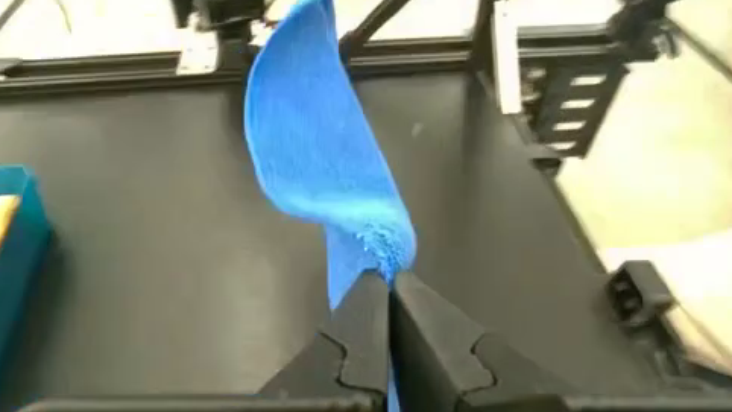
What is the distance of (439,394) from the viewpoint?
0.068m

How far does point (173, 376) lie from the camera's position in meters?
0.395

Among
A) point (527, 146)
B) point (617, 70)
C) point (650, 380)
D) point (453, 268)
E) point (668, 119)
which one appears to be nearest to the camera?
point (650, 380)

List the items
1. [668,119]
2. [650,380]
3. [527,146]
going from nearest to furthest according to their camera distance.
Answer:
1. [650,380]
2. [527,146]
3. [668,119]

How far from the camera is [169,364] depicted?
15.84 inches

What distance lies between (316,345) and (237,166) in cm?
52.7

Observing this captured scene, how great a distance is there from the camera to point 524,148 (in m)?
0.608

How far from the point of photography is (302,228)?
508mm

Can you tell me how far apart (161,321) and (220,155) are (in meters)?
0.225

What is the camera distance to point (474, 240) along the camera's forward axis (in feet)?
1.658

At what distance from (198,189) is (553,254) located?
15.09 inches

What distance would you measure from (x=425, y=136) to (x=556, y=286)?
245 mm

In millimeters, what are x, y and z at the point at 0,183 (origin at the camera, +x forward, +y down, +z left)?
(466, -23, 362)

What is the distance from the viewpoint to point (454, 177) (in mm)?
570

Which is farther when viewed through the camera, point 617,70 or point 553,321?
point 617,70

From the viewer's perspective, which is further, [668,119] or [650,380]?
[668,119]

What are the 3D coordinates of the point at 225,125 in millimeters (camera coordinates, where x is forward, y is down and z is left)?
(624, -103, 181)

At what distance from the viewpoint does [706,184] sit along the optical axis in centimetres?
183.8

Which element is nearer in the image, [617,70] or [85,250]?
[85,250]

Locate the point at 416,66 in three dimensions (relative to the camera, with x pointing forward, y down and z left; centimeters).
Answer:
(72.1, -20.3, -7.3)

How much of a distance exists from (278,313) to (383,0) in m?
0.440

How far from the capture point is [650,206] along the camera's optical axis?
1747mm

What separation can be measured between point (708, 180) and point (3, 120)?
212.4cm
